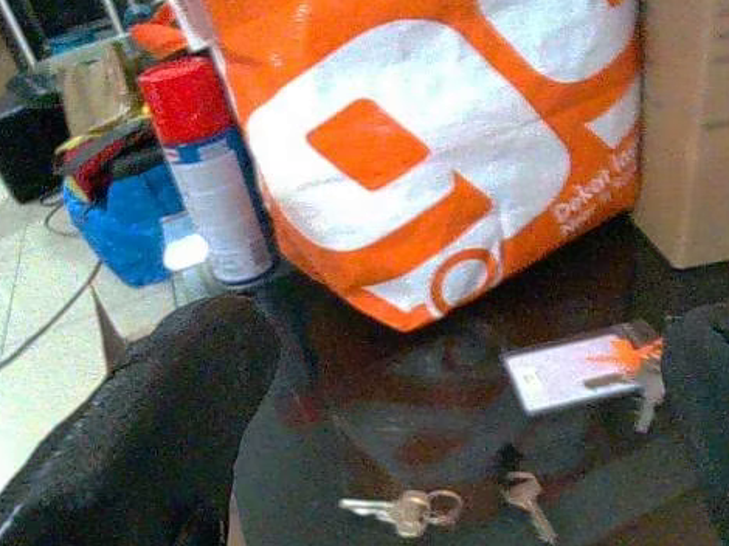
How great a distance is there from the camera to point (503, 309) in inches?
18.14

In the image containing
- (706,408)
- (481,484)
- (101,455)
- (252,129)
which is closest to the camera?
(101,455)

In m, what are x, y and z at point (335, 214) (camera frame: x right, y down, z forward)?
(-0.018, -0.037, 0.411)

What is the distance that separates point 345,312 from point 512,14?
246 millimetres

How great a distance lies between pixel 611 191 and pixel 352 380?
0.241 metres

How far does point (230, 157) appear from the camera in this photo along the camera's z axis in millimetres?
492

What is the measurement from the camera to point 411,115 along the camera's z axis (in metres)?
0.383

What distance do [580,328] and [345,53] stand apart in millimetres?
238

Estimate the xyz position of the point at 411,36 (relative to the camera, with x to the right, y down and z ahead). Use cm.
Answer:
(2.7, -13.5, 36.3)

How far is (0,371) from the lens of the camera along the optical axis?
4.345 feet

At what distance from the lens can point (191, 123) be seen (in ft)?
1.541

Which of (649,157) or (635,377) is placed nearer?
(635,377)

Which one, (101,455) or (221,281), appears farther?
(221,281)

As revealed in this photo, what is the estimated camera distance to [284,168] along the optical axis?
0.407m

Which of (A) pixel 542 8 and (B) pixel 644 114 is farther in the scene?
(B) pixel 644 114

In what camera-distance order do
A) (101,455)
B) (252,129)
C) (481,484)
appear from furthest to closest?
1. (252,129)
2. (481,484)
3. (101,455)

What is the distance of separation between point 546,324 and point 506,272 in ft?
0.162

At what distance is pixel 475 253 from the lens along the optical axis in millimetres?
437

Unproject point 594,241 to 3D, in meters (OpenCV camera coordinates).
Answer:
(0.188, -0.026, 0.505)

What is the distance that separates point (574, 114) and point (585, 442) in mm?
215

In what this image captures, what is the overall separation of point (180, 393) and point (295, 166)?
0.339 meters

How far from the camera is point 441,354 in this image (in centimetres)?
43.8

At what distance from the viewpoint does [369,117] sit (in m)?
0.380
